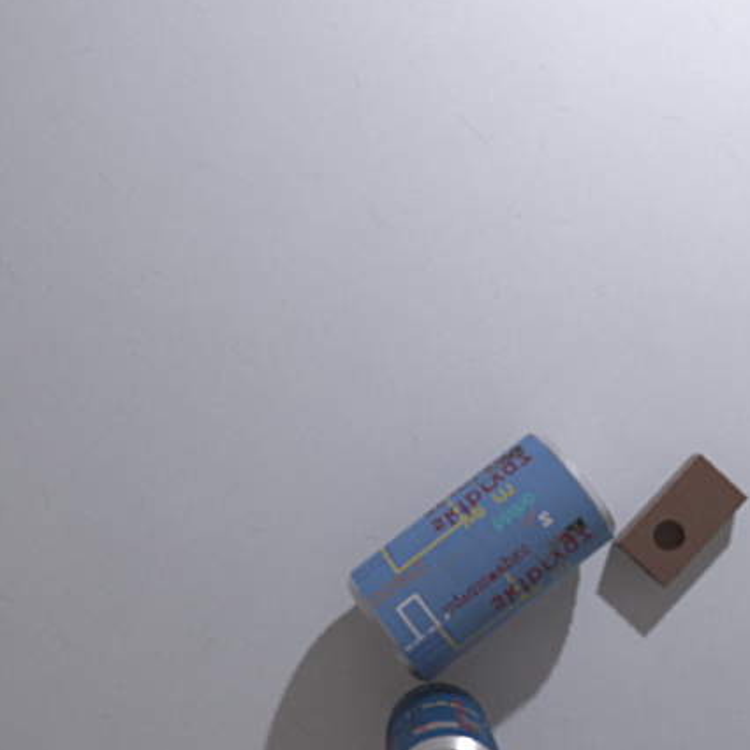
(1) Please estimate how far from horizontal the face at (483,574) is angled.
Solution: 8 degrees.
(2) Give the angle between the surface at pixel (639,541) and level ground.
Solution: 0 degrees.
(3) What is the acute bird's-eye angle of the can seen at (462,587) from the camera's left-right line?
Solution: 38 degrees.
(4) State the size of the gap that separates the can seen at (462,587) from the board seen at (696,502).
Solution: 0.01m.
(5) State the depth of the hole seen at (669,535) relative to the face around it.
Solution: 0.01m.
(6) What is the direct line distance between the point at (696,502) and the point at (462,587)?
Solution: 0.14m.
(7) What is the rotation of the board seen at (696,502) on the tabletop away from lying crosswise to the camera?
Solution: 47 degrees.
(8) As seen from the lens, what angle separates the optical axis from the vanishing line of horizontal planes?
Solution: 85 degrees.
